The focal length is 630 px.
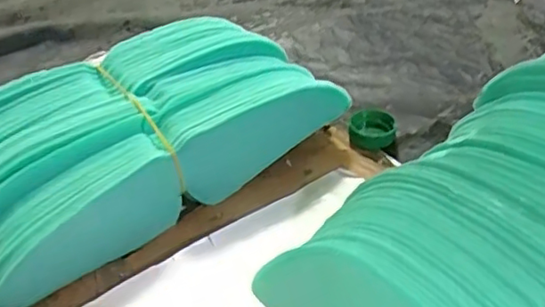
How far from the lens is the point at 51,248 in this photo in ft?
1.082

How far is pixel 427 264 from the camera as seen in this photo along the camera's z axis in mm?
310

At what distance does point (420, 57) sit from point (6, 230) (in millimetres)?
329

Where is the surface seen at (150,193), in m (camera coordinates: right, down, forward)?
(-0.069, 0.023, 0.351)

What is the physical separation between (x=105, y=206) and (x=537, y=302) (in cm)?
21.8

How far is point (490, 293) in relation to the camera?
0.967ft

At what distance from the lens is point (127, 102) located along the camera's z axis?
377 mm

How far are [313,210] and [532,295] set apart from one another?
141 mm

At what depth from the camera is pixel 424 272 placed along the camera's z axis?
0.308 metres

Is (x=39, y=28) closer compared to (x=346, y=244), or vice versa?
(x=346, y=244)

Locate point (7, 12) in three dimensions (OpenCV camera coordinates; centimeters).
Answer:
(-22.8, -12.1, 53.7)

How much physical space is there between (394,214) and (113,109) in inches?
6.85

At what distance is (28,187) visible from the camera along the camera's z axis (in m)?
0.334

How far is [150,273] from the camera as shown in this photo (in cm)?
35.0

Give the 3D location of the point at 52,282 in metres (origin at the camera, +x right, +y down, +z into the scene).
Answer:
(-0.122, 0.072, 0.346)

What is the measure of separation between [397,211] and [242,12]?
0.260 metres

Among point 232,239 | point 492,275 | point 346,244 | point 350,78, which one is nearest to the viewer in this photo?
point 492,275

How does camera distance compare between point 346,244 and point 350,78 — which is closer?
point 346,244

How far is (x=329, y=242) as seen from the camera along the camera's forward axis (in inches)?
13.33

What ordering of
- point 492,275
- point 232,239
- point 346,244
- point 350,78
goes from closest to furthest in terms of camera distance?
point 492,275, point 346,244, point 232,239, point 350,78

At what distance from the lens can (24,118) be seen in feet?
1.202

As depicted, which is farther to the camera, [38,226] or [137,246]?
[137,246]

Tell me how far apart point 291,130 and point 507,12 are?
24.8 cm
